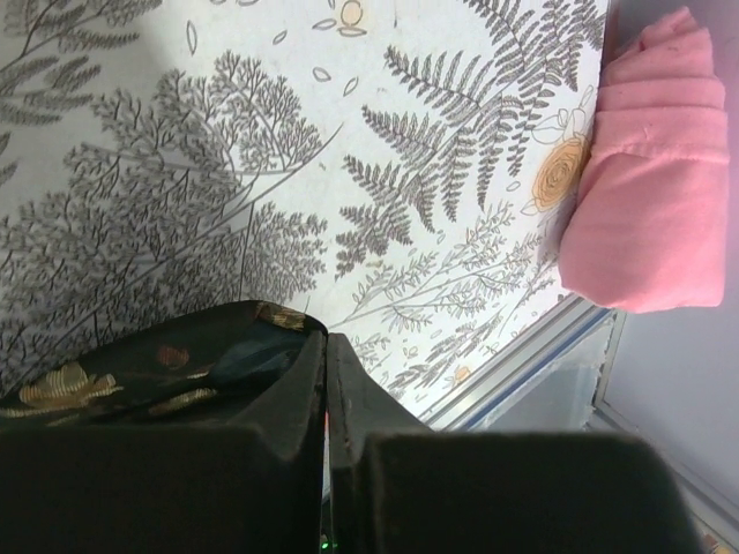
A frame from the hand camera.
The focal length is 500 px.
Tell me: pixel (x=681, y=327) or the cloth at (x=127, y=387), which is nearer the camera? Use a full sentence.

Of the two, pixel (x=681, y=327) and the cloth at (x=127, y=387), the one nearest the camera is the cloth at (x=127, y=387).

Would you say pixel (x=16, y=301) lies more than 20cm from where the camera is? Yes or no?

no

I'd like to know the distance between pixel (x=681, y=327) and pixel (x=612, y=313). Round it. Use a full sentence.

The straight-line distance between pixel (x=681, y=327) and pixel (x=612, y=313) is 5cm.

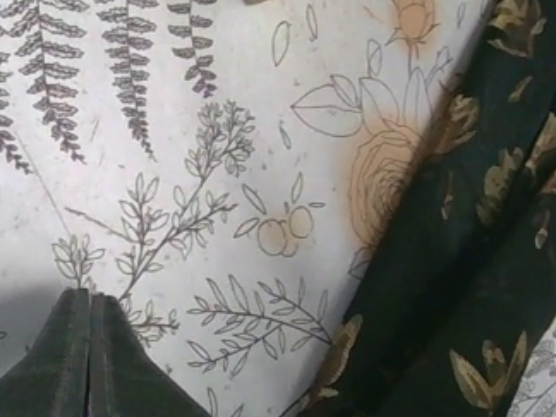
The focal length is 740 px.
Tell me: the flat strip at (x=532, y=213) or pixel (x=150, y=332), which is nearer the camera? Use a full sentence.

Of the two, the flat strip at (x=532, y=213) and pixel (x=150, y=332), the one nearest the camera is pixel (x=150, y=332).

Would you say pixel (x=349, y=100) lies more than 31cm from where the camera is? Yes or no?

no

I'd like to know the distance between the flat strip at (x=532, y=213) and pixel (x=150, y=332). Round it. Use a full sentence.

The straight-line distance between the flat strip at (x=532, y=213) and pixel (x=150, y=332) is 13cm.

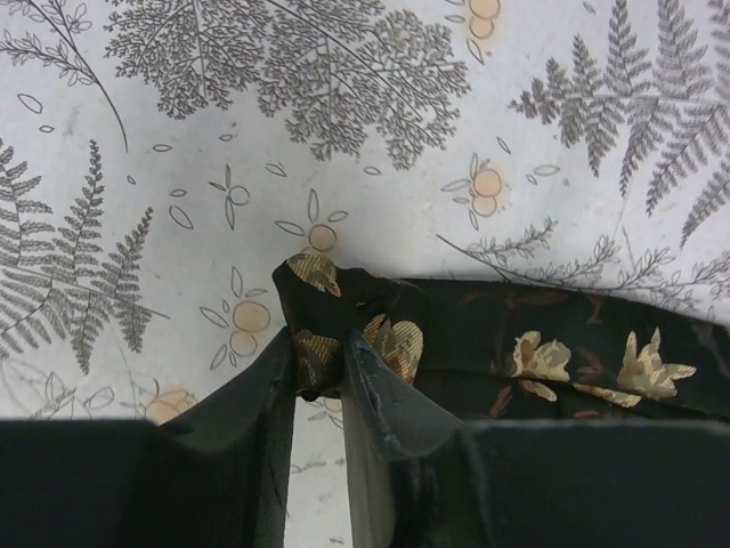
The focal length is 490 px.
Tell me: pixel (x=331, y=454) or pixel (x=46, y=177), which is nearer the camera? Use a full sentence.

Of the two, pixel (x=331, y=454) and pixel (x=46, y=177), the one nearest the camera is pixel (x=46, y=177).

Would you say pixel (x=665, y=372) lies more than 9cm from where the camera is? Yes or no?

yes

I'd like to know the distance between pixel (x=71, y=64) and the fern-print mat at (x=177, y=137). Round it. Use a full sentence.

The straight-line distance between pixel (x=71, y=64) and the fern-print mat at (x=177, y=137) is 4cm.

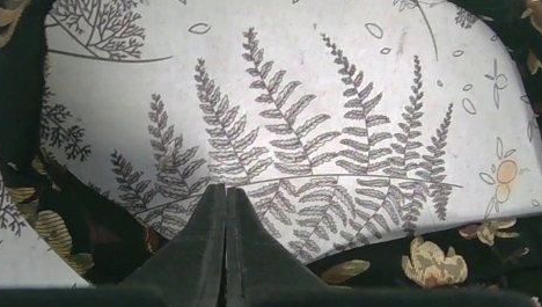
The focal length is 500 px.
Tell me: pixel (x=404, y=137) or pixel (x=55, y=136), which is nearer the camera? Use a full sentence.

Of the two, pixel (x=404, y=137) and pixel (x=55, y=136), the one nearest the camera is pixel (x=55, y=136).

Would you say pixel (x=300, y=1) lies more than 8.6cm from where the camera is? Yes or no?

yes

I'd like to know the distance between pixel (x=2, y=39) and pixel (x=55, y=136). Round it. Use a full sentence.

The straight-line distance between pixel (x=2, y=39) and pixel (x=55, y=136) is 3cm.

